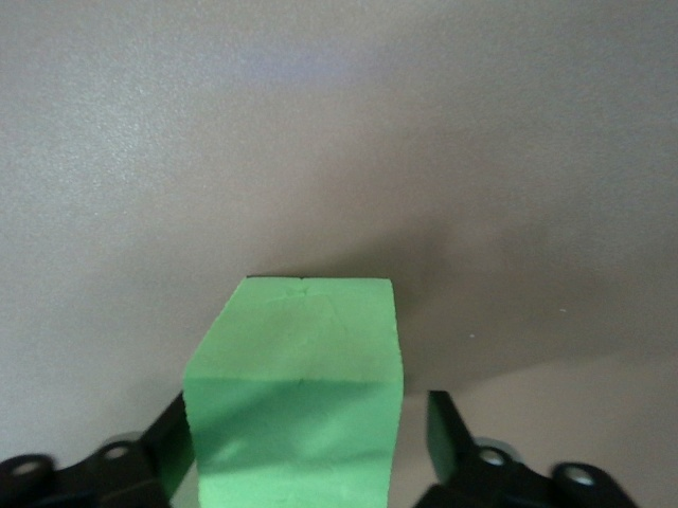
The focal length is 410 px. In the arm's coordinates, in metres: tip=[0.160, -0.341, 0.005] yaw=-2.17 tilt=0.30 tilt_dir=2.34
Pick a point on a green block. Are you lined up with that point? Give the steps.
Green block: pixel (298, 393)
Spot straight below the gripper: (321, 386)
Error right in the image: about 0.003 m
Error up in the image: about 0.047 m
Image right, in the arm's axes = (cos(yaw), sin(yaw)) = (cos(-2.17), sin(-2.17)) = (-0.564, -0.826)
Image up, in the arm's axes = (-sin(yaw), cos(yaw)) = (0.826, -0.564)
Move = error right * image right + error up * image up = 0.003 * (-0.564, -0.826) + 0.047 * (0.826, -0.564) = (0.037, -0.029) m
Target = tip + move = (0.160, -0.341) + (0.037, -0.029) = (0.197, -0.370) m
Length of the move = sqrt(0.037^2 + (-0.029)^2) = 0.047 m
Lined up (within 0.02 m)? 0.047 >= 0.02, so no
